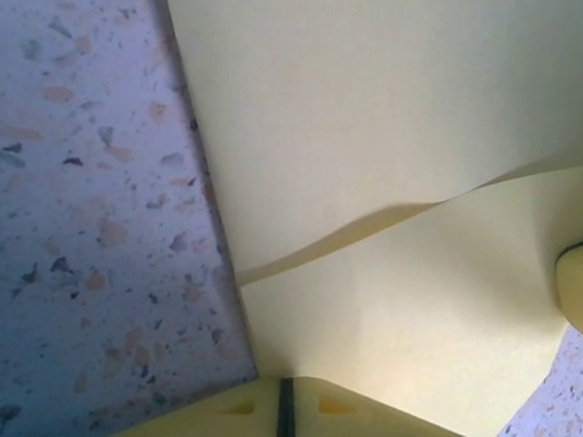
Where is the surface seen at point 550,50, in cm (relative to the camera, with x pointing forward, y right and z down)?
(11.1, 5.3, -3.5)

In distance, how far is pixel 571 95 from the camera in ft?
0.374

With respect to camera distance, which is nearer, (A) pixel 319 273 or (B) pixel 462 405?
(A) pixel 319 273

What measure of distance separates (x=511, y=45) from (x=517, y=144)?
0.064ft

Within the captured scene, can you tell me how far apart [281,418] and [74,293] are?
1.31 inches

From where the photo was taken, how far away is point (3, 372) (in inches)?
2.79

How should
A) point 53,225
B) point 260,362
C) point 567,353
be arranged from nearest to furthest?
1. point 53,225
2. point 260,362
3. point 567,353

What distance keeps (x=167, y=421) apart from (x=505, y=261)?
74 millimetres

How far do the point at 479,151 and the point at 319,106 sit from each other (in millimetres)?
37

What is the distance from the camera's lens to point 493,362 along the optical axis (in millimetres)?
119

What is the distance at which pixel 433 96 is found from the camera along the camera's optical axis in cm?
9.7

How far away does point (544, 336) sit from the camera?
12.3cm

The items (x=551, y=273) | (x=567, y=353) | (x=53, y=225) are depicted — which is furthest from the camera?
(x=567, y=353)

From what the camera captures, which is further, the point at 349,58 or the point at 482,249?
the point at 482,249

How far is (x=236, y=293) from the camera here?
0.087 metres

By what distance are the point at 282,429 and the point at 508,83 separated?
0.078m

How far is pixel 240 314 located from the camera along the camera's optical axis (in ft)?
0.289

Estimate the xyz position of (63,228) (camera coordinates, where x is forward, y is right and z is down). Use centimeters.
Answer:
(7.1, -3.0, 0.1)

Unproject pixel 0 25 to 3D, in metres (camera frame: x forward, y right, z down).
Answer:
(0.063, -0.035, -0.023)

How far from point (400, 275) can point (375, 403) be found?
0.028 meters

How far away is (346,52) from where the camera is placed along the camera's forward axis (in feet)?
0.285

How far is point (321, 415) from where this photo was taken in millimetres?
74

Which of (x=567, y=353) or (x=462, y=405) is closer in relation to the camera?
(x=462, y=405)
